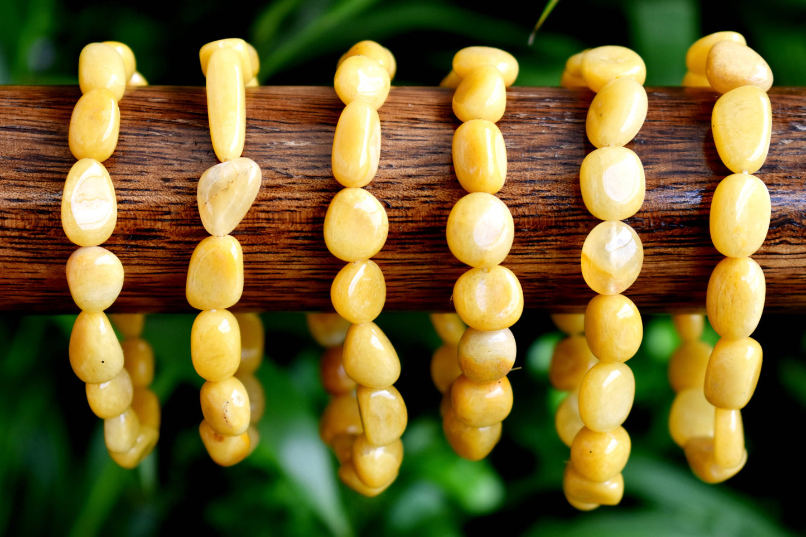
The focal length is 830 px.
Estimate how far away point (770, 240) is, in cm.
11.8
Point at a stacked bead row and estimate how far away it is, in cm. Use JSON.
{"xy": [608, 272], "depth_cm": 11.3}
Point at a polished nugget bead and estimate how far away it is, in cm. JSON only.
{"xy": [88, 204], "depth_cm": 11.0}
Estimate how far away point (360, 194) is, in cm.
11.2
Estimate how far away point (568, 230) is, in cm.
11.7
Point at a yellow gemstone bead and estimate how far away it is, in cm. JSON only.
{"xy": [742, 128], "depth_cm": 11.4}
